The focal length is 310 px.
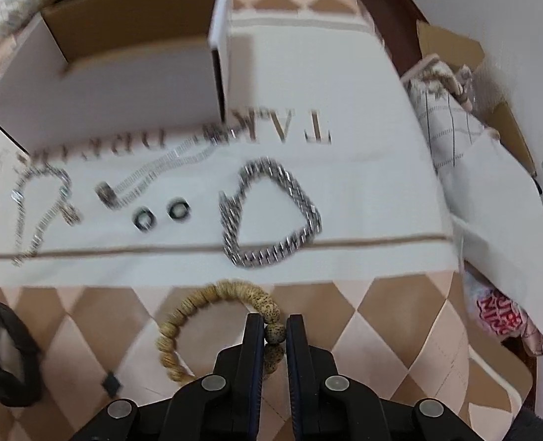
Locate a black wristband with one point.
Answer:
(8,363)

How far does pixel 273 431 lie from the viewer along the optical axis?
14.4 cm

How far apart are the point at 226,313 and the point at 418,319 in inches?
4.59

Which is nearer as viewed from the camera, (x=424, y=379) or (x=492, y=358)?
(x=424, y=379)

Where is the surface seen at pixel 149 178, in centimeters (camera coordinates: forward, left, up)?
(19.3, 8.1, 2.9)

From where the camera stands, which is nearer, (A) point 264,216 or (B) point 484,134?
(A) point 264,216

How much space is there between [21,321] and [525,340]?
74.6 centimetres

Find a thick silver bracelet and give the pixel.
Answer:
(271, 212)

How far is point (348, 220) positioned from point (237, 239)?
70 millimetres

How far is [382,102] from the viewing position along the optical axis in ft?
0.743

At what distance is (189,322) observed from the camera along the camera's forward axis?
16.3cm

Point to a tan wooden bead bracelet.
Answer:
(198,319)

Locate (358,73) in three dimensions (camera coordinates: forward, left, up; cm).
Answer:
(23.7, -7.5, 12.9)

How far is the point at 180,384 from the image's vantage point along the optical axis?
0.491 ft

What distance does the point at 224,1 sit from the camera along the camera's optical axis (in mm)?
161

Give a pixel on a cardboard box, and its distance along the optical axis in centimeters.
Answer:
(512, 141), 57.2 centimeters

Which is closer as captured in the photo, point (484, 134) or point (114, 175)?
point (114, 175)

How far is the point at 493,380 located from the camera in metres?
0.180

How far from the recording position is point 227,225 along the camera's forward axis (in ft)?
0.604

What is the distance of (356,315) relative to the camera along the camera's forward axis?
0.169 meters

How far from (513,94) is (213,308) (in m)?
0.862
